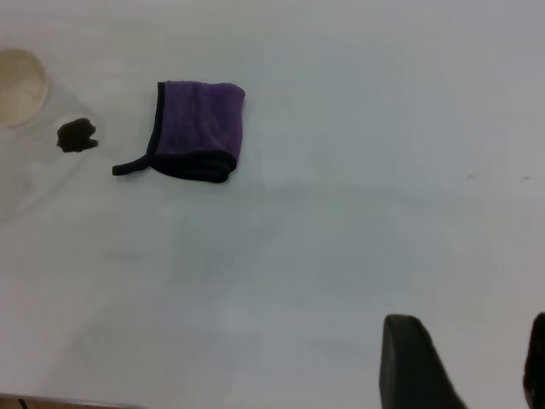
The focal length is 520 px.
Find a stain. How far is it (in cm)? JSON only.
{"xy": [77, 135], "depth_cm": 58.7}
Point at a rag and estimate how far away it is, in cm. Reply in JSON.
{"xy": [197, 128], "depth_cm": 56.0}
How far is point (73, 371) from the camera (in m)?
0.458
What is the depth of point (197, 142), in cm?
55.2
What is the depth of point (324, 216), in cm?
53.1
